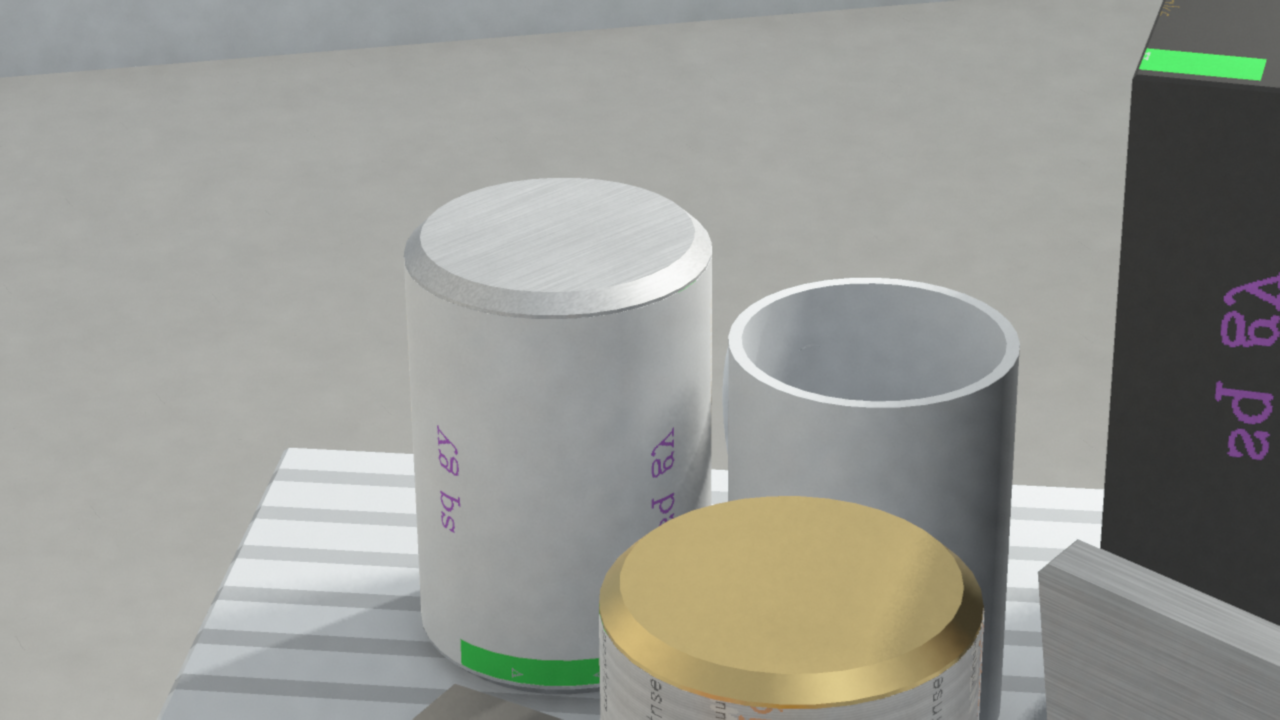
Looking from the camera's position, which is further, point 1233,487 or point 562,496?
point 562,496

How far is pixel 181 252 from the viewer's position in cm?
316.9

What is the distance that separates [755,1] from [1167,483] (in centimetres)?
320.5

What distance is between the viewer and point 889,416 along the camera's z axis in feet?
2.203

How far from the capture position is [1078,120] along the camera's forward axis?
3.468 meters

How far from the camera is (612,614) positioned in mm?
576

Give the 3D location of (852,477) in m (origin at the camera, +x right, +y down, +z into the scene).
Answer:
(0.048, 0.026, 0.679)

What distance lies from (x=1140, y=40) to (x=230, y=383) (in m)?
1.342

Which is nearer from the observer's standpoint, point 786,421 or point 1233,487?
point 1233,487

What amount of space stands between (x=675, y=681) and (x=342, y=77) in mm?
3097

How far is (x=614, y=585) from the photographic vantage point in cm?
58.3

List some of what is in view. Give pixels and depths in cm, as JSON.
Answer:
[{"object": "can", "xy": [551, 412], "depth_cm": 70.7}]

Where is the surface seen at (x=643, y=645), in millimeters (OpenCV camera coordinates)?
(1, 53, 565)

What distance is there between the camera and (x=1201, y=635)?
13.99 inches

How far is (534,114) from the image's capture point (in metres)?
3.499

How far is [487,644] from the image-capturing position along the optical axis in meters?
0.742

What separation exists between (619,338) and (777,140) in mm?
2737

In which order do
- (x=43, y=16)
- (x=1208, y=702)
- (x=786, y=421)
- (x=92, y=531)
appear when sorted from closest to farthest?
(x=1208, y=702), (x=786, y=421), (x=92, y=531), (x=43, y=16)
